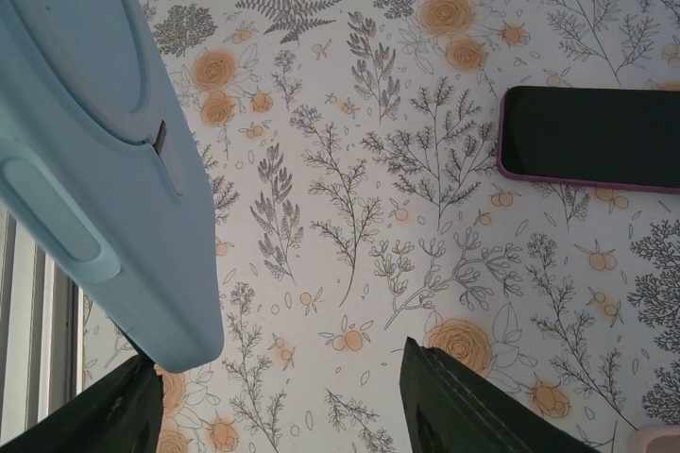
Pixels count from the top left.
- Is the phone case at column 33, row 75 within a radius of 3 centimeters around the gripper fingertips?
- no
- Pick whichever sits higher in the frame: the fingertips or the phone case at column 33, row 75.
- the phone case at column 33, row 75
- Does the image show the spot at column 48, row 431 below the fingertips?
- yes
